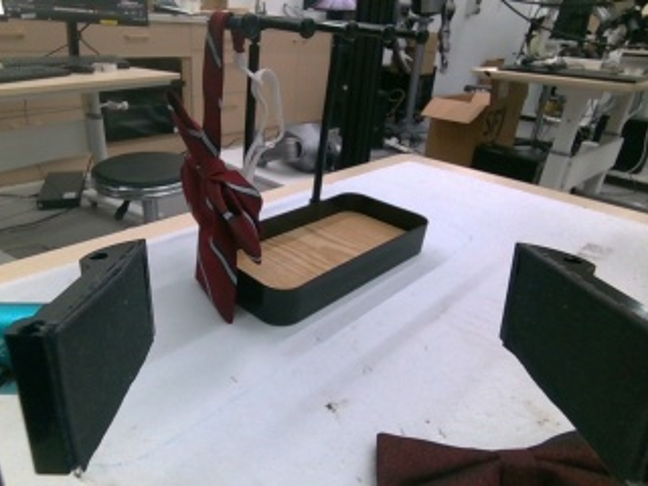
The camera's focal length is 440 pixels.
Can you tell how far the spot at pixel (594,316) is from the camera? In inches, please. The spot at pixel (594,316) sits about 3.0 inches away.
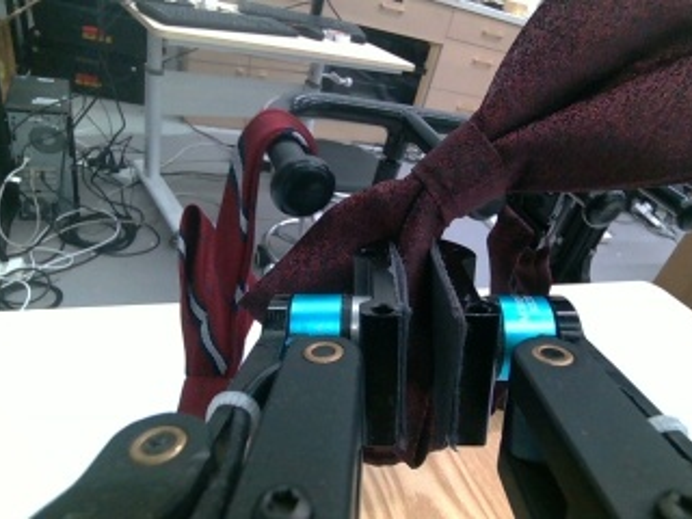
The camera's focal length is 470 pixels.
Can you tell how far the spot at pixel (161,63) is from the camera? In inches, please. The spot at pixel (161,63) sits about 57.7 inches away.
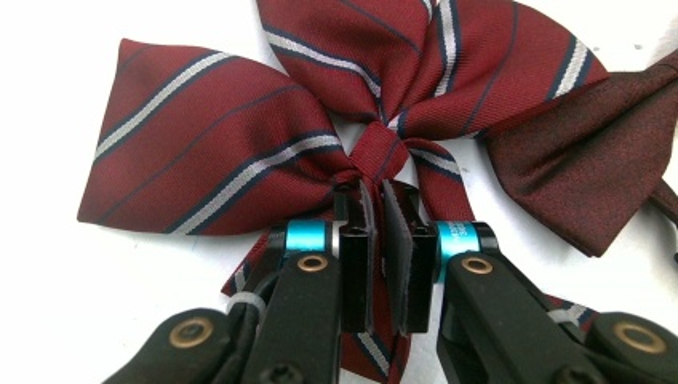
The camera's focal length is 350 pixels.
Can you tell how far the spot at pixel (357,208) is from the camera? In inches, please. The spot at pixel (357,208) sits about 3.3 inches away.
